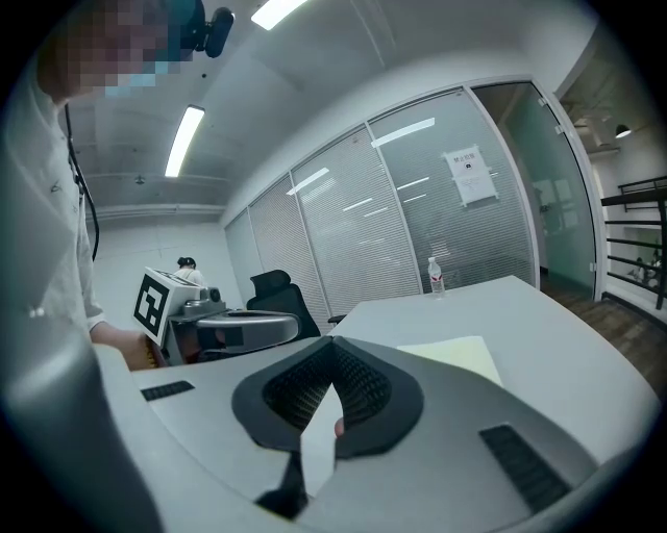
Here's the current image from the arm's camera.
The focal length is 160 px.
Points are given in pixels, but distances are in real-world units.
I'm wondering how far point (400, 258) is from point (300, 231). approx. 120.1 cm
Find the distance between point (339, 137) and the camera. approx. 141.3 cm
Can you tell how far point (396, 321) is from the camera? approx. 68.3 cm
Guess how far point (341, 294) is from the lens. approx. 176.5 cm
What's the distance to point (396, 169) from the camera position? approx. 124.1 cm
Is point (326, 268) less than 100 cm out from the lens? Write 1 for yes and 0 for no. 0
